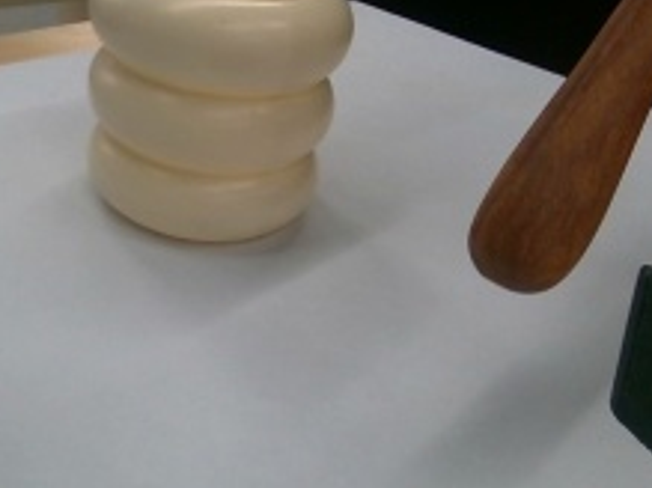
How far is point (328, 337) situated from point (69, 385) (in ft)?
0.313

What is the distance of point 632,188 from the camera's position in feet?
1.350

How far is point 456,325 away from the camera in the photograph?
0.266 meters

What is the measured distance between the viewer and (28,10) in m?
1.505

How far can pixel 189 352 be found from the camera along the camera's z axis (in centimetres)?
21.9

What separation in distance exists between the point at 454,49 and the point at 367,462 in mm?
444

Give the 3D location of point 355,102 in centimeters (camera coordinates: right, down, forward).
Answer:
(1.8, -9.3, 44.0)

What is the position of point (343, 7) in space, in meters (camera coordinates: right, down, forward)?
(0.006, -0.089, 0.253)

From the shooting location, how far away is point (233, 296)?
0.819ft

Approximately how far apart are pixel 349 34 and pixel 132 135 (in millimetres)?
93

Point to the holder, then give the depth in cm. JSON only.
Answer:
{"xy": [218, 87], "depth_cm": 22.9}

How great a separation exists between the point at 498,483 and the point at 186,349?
10.9cm

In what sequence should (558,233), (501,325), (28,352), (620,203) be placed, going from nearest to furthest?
(558,233), (28,352), (501,325), (620,203)

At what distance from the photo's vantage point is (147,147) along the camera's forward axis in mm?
244

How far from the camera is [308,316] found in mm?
250

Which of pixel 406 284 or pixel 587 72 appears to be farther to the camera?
pixel 406 284

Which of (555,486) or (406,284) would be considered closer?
(555,486)

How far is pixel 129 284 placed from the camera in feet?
0.793

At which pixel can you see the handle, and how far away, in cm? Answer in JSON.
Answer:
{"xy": [587, 129], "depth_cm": 17.8}
